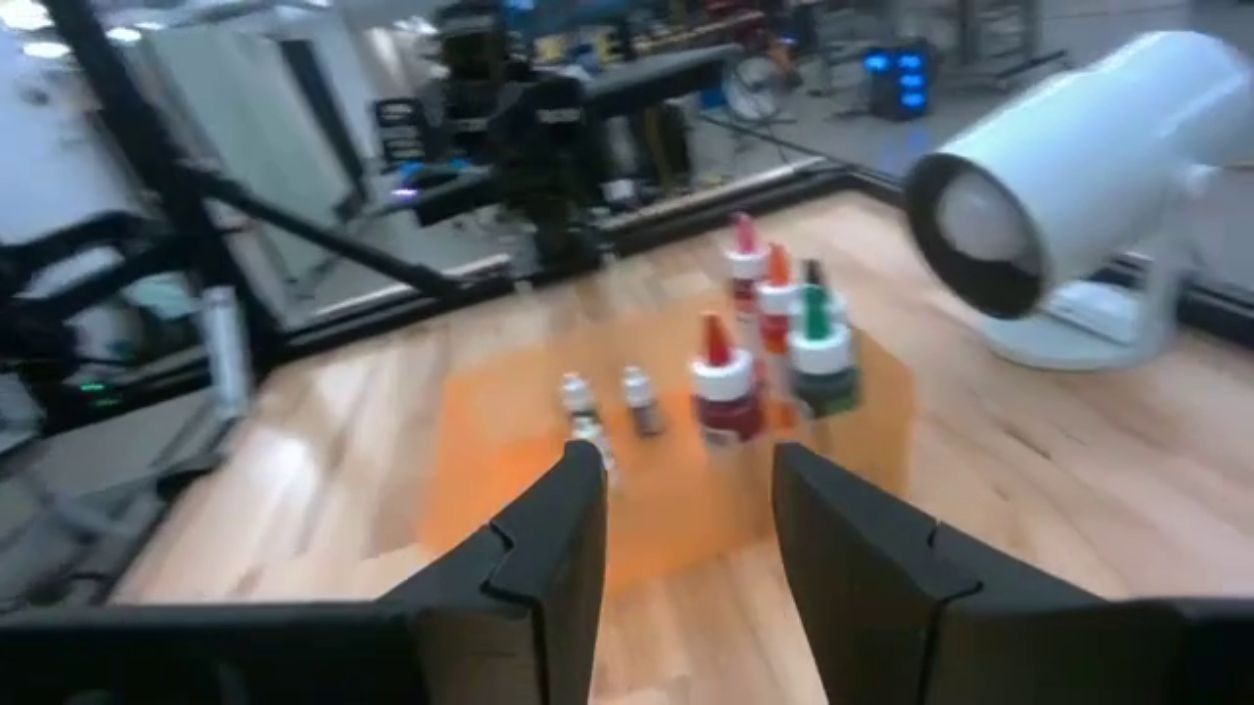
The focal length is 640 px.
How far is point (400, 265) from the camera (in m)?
0.734
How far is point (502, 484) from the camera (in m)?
0.428
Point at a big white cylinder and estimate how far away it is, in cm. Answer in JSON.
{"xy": [1082, 153], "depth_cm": 31.9}
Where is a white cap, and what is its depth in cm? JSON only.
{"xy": [725, 382], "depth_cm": 29.4}
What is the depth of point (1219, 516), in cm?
27.5
